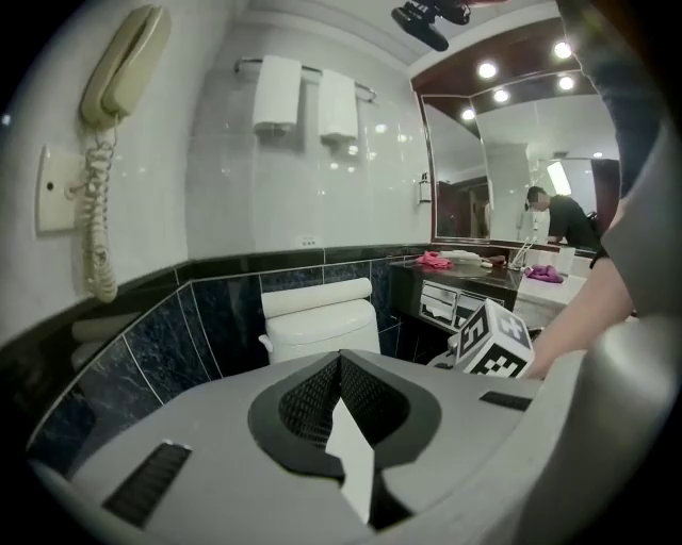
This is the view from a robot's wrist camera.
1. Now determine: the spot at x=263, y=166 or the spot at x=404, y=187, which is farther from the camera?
The spot at x=404, y=187.
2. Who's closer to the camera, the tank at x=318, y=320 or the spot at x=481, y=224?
The tank at x=318, y=320.
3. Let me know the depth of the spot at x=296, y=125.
460 millimetres.
